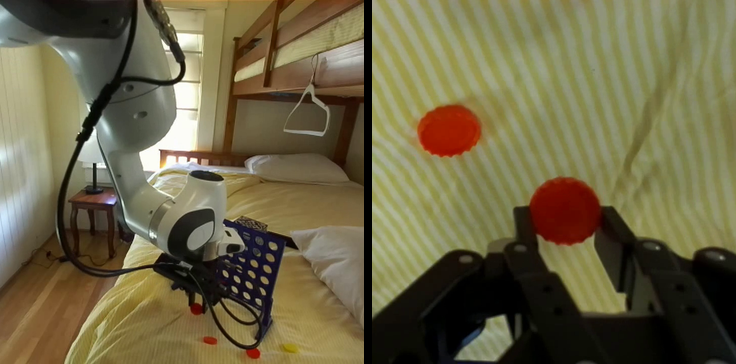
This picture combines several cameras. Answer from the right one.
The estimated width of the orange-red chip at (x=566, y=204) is 28 mm.
